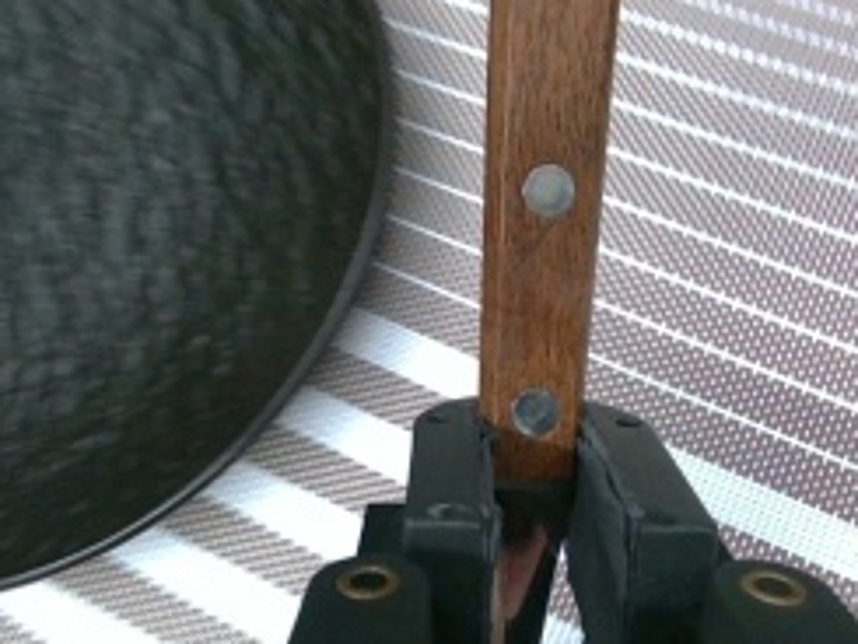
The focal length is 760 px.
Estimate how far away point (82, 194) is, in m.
0.196
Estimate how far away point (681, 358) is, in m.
0.178
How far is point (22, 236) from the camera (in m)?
0.195
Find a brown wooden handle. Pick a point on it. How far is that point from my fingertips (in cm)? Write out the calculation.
Where the fingertips would meet: at (510, 450), depth ~ 11.2 cm
Brown wooden handle: at (551, 33), depth ~ 7.2 cm
Ahead = object depth - fingertip depth = 7.2 - 11.2 = -4.0 cm
Right of the fingertips ~ 0.1 cm
Down from the fingertips ~ -4.2 cm
Total distance = sqrt(ahead**2 + right**2 + down**2) = sqrt((-4.0)**2 + 0.1**2 + (-4.2)**2) = 5.8 cm
